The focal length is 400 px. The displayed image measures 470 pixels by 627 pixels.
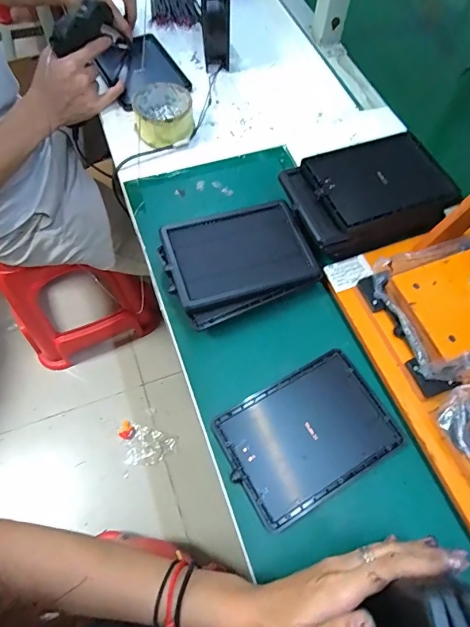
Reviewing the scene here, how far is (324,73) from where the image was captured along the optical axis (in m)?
0.667

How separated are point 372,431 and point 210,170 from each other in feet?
1.323

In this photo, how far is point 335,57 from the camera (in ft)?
2.285

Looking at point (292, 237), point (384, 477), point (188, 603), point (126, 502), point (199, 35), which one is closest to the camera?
point (188, 603)

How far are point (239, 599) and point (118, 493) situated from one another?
87.2 cm

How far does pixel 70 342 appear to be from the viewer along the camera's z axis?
112.7 cm

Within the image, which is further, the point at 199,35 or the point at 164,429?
the point at 164,429

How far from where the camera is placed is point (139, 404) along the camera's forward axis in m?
1.174

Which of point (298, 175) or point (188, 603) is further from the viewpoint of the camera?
point (298, 175)

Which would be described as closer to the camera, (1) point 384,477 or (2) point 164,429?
(1) point 384,477

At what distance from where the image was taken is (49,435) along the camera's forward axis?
1.124 m

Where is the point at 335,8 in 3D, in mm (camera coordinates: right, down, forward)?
(164, -499, 659)

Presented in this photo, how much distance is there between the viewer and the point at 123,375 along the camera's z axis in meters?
1.206

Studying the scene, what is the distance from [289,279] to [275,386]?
0.122 meters

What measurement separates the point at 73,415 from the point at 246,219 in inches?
35.68

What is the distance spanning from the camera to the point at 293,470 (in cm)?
39.6

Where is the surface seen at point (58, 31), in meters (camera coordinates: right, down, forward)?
(-0.244, -0.391, 0.560)

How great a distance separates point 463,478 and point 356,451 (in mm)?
99

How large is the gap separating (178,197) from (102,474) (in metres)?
0.842

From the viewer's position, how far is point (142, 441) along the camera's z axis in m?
1.126

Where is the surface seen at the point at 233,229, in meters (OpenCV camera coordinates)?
(-0.002, -0.101, 0.486)

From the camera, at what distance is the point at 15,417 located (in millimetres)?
1144

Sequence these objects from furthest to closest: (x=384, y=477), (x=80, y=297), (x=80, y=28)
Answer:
(x=80, y=297), (x=80, y=28), (x=384, y=477)
